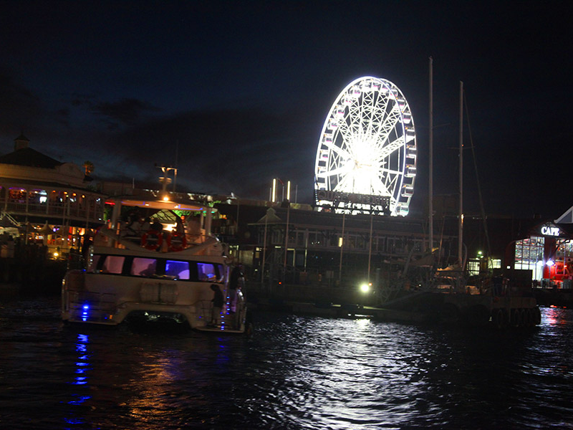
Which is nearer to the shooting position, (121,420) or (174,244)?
(121,420)

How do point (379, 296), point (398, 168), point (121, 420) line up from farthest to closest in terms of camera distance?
point (398, 168)
point (379, 296)
point (121, 420)

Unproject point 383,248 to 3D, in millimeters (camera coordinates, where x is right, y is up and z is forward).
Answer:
(9626, -3302, 67460)

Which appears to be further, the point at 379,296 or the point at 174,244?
the point at 379,296

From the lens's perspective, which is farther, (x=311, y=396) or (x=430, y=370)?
(x=430, y=370)

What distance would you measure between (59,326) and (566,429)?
18561 mm

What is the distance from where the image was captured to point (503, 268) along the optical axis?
7933 cm

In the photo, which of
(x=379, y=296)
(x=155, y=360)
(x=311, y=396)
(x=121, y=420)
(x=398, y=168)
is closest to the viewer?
(x=121, y=420)

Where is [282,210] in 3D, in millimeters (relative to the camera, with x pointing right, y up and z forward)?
(-399, 475, 69502)

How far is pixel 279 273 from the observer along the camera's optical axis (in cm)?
5557

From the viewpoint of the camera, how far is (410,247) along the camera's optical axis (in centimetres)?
6814

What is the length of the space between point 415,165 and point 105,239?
47470mm

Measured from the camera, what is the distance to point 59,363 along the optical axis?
1851cm

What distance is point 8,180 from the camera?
68.2 m

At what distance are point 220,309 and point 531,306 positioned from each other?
1136 inches

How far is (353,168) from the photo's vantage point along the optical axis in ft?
210

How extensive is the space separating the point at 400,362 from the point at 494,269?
5280 centimetres

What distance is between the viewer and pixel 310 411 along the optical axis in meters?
15.0

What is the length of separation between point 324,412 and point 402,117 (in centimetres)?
5196

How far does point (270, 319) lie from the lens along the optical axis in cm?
3579

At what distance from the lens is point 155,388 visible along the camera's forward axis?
53.2 ft

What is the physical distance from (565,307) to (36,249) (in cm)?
5321

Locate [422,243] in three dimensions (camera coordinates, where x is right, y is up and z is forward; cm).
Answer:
(1387, -289, 6950)
